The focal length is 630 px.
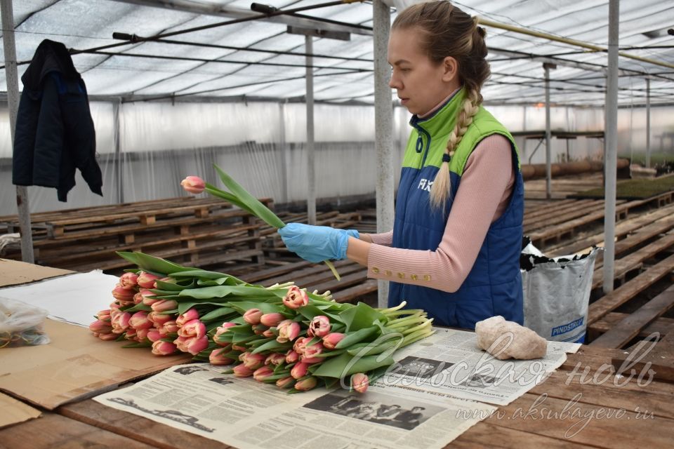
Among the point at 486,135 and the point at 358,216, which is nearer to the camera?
the point at 486,135

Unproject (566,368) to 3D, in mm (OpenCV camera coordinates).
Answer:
(555, 348, 1526)

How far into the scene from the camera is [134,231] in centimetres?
690

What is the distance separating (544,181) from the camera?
18.6 meters

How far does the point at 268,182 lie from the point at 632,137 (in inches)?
278

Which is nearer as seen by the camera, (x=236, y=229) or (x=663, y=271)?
(x=663, y=271)

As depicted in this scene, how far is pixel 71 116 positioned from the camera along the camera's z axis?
5355 millimetres

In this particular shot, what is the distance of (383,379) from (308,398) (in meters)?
0.20

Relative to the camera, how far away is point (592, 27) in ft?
32.2

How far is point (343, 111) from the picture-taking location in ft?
49.1

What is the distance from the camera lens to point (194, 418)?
1315 mm

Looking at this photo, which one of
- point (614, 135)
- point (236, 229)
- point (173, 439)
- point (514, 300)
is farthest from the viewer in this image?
point (236, 229)

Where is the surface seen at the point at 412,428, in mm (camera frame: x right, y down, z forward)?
(147, 396, 1229)

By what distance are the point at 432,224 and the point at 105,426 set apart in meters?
1.04

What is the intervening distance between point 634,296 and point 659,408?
16.0ft

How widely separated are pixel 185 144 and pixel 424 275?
10.8m

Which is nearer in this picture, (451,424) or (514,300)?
(451,424)

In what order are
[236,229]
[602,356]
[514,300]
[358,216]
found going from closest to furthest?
1. [602,356]
2. [514,300]
3. [236,229]
4. [358,216]

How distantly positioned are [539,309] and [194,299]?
257cm

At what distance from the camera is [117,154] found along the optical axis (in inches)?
424

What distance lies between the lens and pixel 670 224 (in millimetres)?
8898

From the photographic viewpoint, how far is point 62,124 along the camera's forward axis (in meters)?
5.31

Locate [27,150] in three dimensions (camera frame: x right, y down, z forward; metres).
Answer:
(-2.59, -0.62, 5.28)
